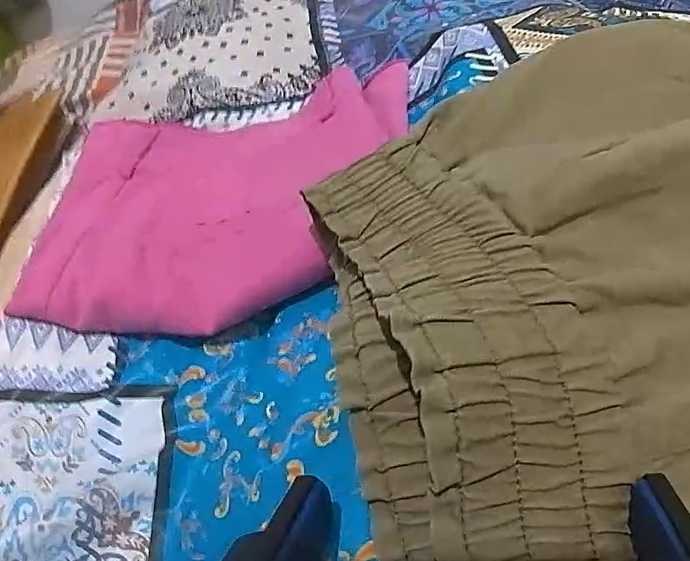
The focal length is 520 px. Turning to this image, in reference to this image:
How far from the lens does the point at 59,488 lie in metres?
0.211

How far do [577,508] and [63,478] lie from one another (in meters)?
0.234

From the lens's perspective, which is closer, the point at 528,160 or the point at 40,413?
the point at 528,160

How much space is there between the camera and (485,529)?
96 millimetres

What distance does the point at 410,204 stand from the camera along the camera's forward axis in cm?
17.6

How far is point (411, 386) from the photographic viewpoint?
12.5 cm

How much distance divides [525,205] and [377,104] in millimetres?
149

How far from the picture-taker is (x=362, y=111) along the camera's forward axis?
10.68 inches

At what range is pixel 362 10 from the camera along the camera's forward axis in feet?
1.359

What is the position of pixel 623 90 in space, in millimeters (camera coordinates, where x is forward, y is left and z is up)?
(173, -104, 79)

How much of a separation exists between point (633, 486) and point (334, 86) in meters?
0.277

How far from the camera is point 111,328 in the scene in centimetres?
26.5

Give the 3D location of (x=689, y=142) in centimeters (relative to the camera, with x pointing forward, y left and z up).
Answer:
(13.7, -10.8, 5.0)

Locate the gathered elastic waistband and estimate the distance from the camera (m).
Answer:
(474,449), 0.107 m

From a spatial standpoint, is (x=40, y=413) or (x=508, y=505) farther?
(x=40, y=413)

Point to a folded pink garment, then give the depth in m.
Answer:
(197,231), 0.284 m

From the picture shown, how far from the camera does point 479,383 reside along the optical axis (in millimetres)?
115

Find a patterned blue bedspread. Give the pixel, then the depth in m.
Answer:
(239, 433), 0.212 m

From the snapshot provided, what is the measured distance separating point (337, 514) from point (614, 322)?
0.090 meters

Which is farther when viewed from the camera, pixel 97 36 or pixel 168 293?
pixel 97 36
